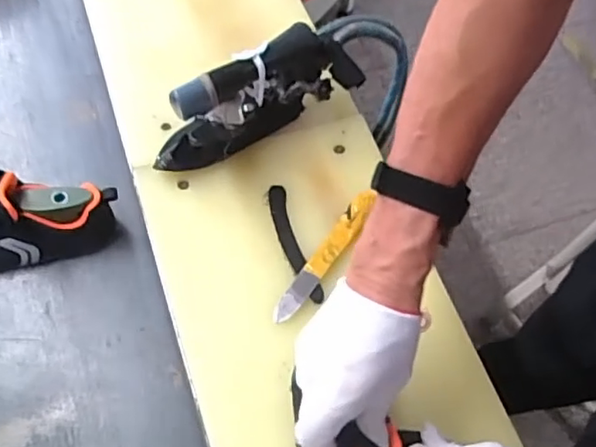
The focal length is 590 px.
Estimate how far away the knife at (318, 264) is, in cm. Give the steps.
Edge pixels: (374, 192), (275, 323)
True size across the line of sight ≈ 16.7 cm
Apparent size = √((374 − 275)² + (323 − 192)²) = 164 px
Distance = focal length × true size ÷ apparent size = 590 × 16.7 ÷ 164 = 60.1 cm
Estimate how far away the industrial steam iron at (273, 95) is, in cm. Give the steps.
Edge pixels: (154, 167), (353, 60)
True size across the line of sight ≈ 23.8 cm
Apparent size = √((353 − 154)² + (167 − 60)²) = 226 px
Distance = focal length × true size ÷ apparent size = 590 × 23.8 ÷ 226 = 62.1 cm
